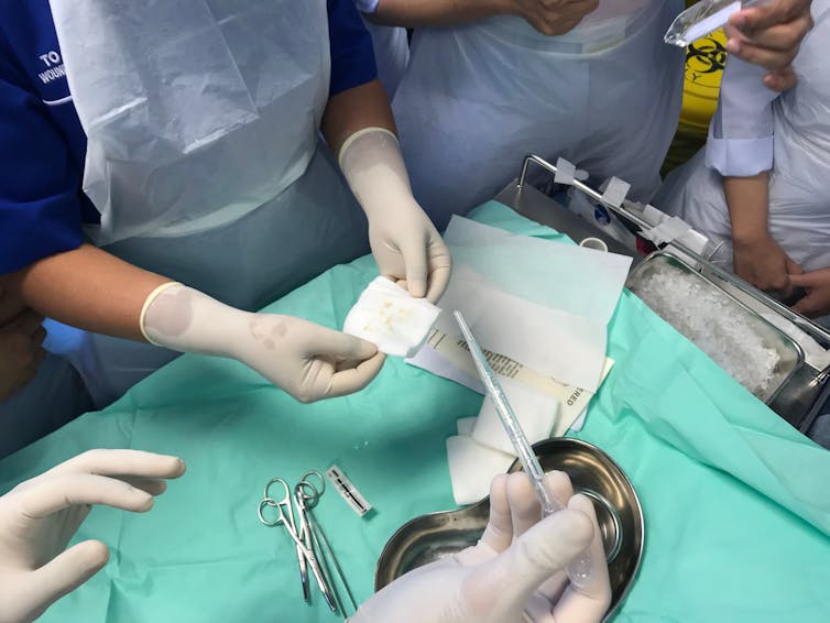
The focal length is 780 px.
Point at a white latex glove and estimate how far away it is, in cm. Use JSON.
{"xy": [262, 342], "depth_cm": 72.4}
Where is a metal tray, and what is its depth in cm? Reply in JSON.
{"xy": [749, 319], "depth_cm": 83.7}
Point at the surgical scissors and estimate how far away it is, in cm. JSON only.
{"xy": [317, 533], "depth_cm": 74.6}
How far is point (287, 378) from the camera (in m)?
0.732
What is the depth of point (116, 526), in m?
0.741
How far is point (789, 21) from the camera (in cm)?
87.0
